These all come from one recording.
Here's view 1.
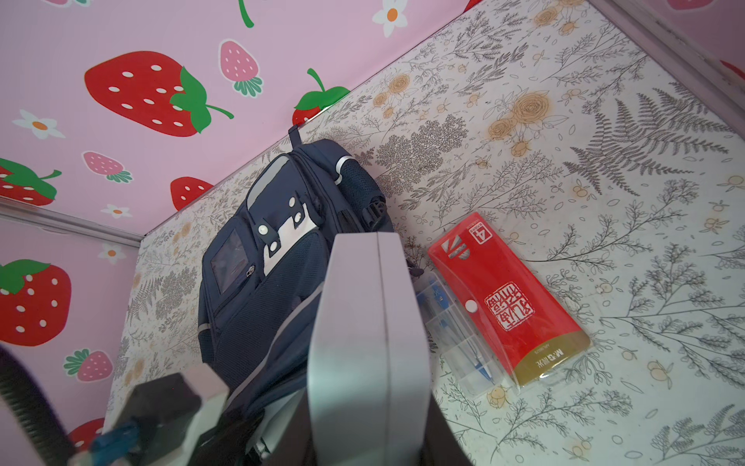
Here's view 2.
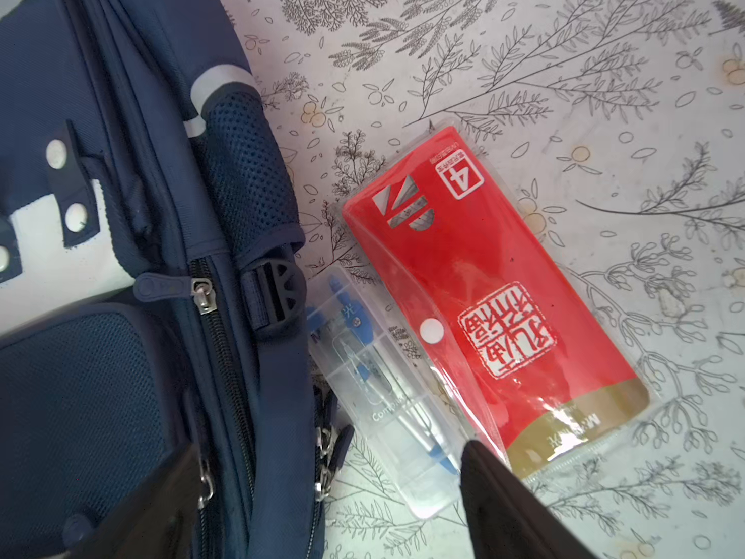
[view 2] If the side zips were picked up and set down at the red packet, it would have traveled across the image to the right.
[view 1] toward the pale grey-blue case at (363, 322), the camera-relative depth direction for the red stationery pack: closer
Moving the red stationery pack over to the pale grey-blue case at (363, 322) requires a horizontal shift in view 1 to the left.
